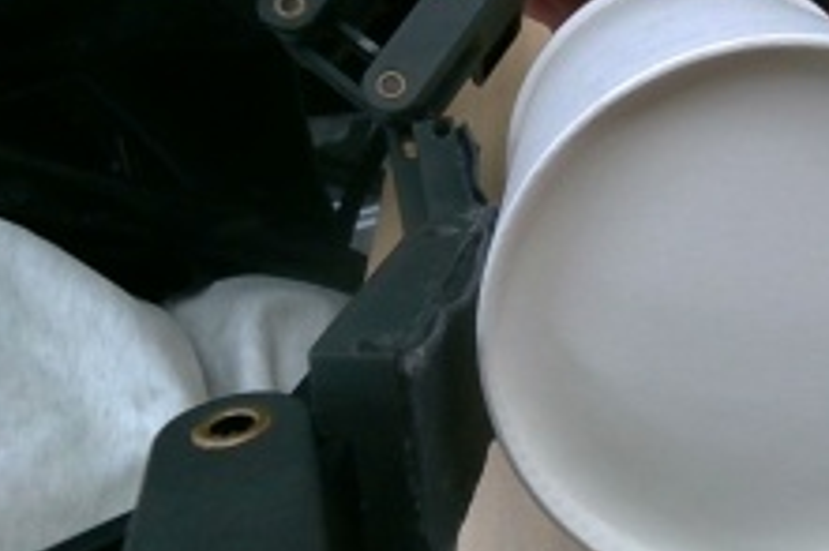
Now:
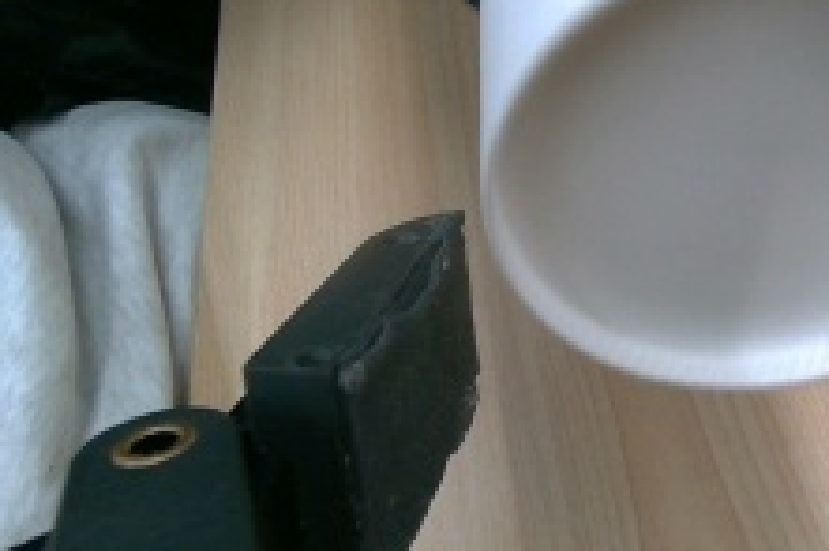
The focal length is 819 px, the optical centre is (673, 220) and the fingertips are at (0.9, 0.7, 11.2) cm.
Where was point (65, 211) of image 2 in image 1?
[206, 374]
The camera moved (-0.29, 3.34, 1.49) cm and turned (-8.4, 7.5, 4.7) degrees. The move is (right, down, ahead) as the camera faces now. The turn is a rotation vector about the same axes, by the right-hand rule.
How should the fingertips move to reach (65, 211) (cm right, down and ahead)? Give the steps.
Match in image 1: (206, 374)
Lens distortion: small
Without the rotation = (206, 374) rotated by (8.4, -7.5, -4.7) degrees = (74, 305)
Shift in y = 305 - 211 = 94 px
Pixels from centre = 305 - 220 = 85 px
Depth = (focal length * move down - pixels from centre * move ahead) / shift = (819 * 3.34 - 85 * 1.49) / 94 = (2735.46 - 126.65) / 94 = 2608.81 / 94 = 27.8 cm
Right of the camera ~ -20.9 cm
Down from the camera ~ -0.3 cm
Offset = (right, down, depth) - fingertips = (-20.9, -0.3, 27.8) - (0.9, 0.7, 11.2) = (-21.8, -1.0, 16.6) cm
Is that point where the fingertips would close? no
